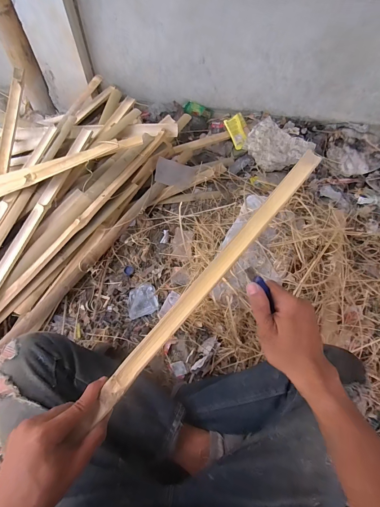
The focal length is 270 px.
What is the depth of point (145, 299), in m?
0.780
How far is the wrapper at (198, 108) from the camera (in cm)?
113.5
